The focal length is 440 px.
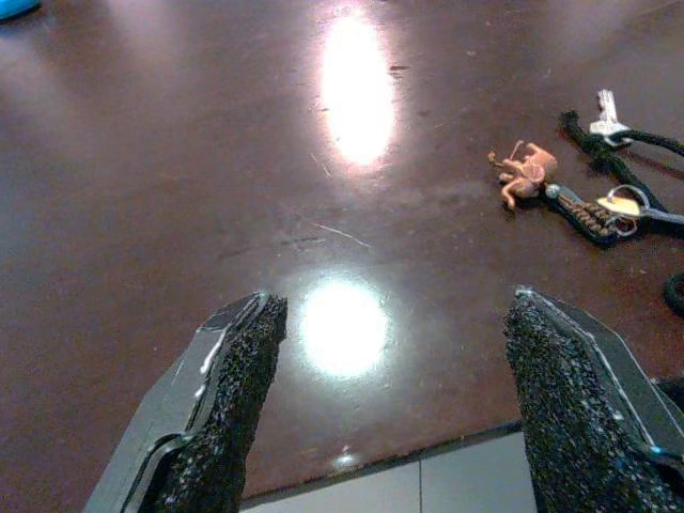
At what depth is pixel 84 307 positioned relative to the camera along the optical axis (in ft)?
0.695

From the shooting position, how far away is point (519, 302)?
10.6 centimetres

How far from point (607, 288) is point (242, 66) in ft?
1.040

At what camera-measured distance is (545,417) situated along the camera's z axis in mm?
86

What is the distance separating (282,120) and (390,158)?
9.0 cm

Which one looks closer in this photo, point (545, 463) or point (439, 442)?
point (545, 463)

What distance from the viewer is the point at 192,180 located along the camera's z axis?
26.7cm

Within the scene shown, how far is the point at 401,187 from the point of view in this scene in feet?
0.774

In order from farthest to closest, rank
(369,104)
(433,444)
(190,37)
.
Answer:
(190,37), (369,104), (433,444)

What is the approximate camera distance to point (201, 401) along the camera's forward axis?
0.232ft

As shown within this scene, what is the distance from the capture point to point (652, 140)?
0.224 meters

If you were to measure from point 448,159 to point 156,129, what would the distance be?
208 mm

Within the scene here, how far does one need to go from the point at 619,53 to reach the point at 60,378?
37.2 centimetres

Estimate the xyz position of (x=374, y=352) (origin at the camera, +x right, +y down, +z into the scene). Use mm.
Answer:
(12, 38, 175)

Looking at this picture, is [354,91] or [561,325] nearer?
[561,325]

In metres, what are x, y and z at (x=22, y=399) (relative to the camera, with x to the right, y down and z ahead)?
(-0.137, 0.061, 0.185)

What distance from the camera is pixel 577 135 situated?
237 millimetres

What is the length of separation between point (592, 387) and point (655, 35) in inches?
13.00

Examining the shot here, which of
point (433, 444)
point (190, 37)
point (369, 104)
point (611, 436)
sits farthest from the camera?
point (190, 37)

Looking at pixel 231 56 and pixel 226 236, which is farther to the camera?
pixel 231 56

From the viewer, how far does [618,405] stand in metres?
0.068

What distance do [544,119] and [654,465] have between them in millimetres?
235

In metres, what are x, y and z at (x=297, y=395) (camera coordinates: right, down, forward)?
(-0.018, 0.054, 0.168)
